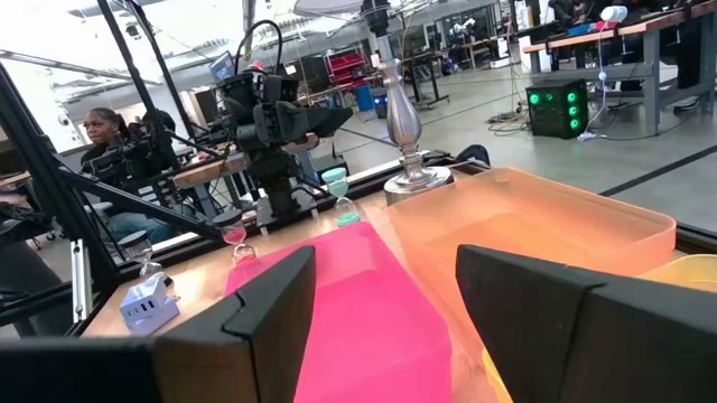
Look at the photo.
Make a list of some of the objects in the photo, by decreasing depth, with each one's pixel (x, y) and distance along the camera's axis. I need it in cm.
- black computer tower: [559, 110]; 291.8 cm
- blue bin: [582, 29]; 251.5 cm
- hourglass: [230, 223]; 73.4 cm
- silver table lamp: [403, 122]; 63.5 cm
- hourglass: [335, 178]; 61.4 cm
- hourglass: [137, 246]; 61.4 cm
- orange plastic tray: [509, 209]; 53.2 cm
- pink plastic tray: [374, 337]; 36.4 cm

